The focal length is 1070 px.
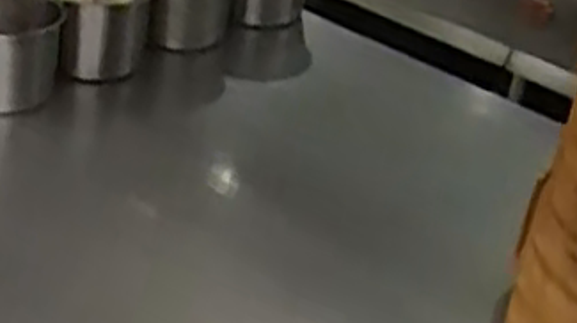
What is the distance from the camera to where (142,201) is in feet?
2.866

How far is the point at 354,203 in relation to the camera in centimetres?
94.9

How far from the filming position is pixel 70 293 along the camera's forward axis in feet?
2.871

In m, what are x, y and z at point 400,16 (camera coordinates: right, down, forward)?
(0.221, -0.287, 2.153)

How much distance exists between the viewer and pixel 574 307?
0.530m

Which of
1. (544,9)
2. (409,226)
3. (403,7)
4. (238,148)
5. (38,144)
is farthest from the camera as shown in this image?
(403,7)

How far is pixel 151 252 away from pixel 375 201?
0.201 m

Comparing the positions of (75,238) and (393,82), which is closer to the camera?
(75,238)

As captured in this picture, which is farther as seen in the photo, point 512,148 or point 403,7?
point 403,7

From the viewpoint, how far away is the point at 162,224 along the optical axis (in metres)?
0.871

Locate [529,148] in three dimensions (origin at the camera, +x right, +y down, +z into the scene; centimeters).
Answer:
(25.5, -1.4, 116.0)

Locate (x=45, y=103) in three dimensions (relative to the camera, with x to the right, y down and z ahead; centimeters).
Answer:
(-23.1, -5.5, 100.4)

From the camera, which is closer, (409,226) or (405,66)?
(409,226)

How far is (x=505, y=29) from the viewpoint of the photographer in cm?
201.1

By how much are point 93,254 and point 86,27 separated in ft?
0.802

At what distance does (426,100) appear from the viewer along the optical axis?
3.834 feet

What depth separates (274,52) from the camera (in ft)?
4.215

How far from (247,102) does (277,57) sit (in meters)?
0.176

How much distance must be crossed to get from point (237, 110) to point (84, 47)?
17.9 centimetres

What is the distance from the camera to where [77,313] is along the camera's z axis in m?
0.867

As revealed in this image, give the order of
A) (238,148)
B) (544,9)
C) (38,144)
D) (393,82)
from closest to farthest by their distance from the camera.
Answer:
(38,144) → (238,148) → (393,82) → (544,9)

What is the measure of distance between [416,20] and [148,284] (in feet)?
4.451

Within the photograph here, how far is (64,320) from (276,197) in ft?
0.799
